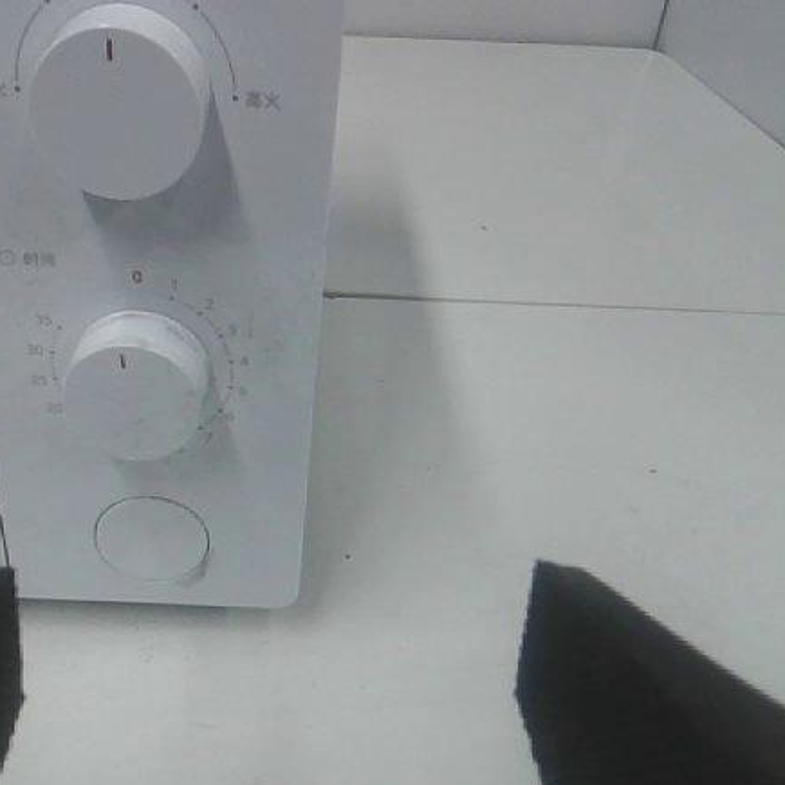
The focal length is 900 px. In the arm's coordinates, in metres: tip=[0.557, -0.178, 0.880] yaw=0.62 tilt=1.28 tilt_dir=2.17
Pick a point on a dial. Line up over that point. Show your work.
Dial: at (121, 91)
Where the gripper would land: below the image
Error right in the image ≈ -0.032 m
Error up in the image ≈ 0.109 m
Image right, in the arm's axes = (cos(yaw), sin(yaw)) = (cos(0.62), sin(0.62)) = (0.814, 0.581)
Image up, in the arm's axes = (-sin(yaw), cos(yaw)) = (-0.581, 0.814)
Move = error right × image right + error up × image up = -0.032 × (0.814, 0.581) + 0.109 × (-0.581, 0.814) = (-0.089, 0.070) m
New position = tip + move = (0.557, -0.178) + (-0.089, 0.070) = (0.468, -0.108) m
Distance to move = √((-0.089)² + 0.070²) = 0.113 m
Lined up to begin with (within 0.02 m)? 0.113 ≥ 0.02, so no
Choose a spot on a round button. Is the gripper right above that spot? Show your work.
Round button: at (154, 540)
Where the gripper would land: below the image
Error right in the image ≈ -0.024 m
Error up in the image ≈ 0.116 m
Image right, in the arm's axes = (cos(yaw), sin(yaw)) = (cos(0.62), sin(0.62)) = (0.814, 0.581)
Image up, in the arm's axes = (-sin(yaw), cos(yaw)) = (-0.581, 0.814)
Move = error right × image right + error up × image up = -0.024 × (0.814, 0.581) + 0.116 × (-0.581, 0.814) = (-0.087, 0.080) m
New position = tip + move = (0.557, -0.178) + (-0.087, 0.080) = (0.470, -0.098) m
Distance to move = √((-0.087)² + 0.080²) = 0.118 m
Lined up (within 0.02 m)? 0.118 ≥ 0.02, so no
